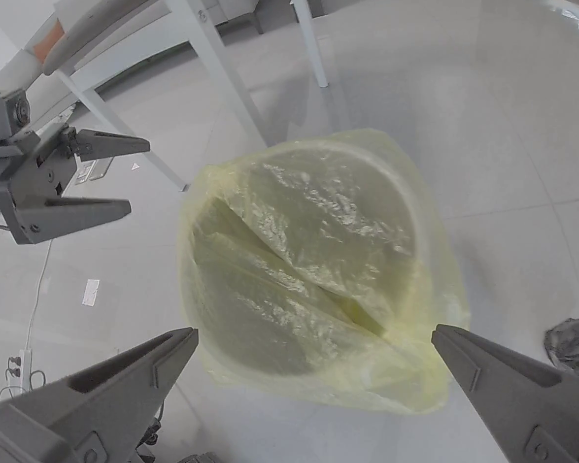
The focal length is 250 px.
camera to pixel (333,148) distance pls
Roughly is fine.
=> Roughly 24 cm
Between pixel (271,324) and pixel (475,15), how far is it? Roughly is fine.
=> Roughly 121 cm
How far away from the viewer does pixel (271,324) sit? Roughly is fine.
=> Roughly 19 cm
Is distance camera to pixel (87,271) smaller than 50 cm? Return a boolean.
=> False
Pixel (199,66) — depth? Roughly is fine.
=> Roughly 105 cm
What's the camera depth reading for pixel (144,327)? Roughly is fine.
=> Roughly 53 cm
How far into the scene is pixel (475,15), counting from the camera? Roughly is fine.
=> Roughly 61 cm
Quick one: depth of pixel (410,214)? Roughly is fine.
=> Roughly 19 cm
